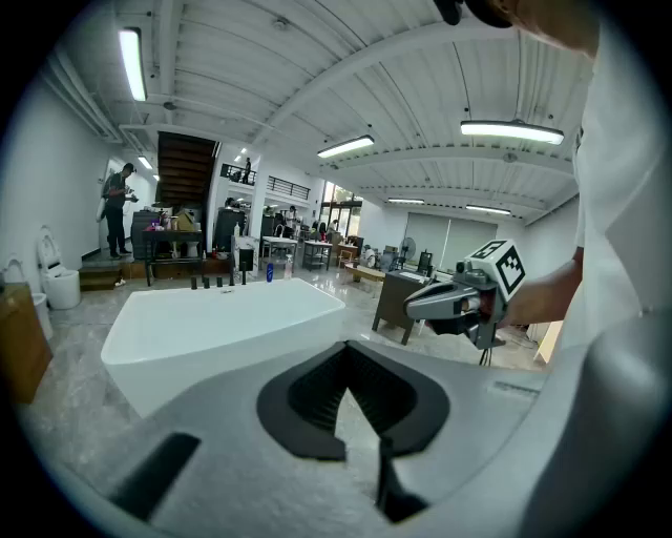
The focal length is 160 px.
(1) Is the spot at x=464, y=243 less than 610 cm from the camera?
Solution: yes
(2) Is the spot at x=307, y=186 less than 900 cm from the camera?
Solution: yes
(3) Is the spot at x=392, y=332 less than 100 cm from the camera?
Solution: no
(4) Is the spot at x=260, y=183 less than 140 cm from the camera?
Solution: no
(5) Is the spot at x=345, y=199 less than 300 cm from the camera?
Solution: no
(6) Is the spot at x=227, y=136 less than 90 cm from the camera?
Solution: no
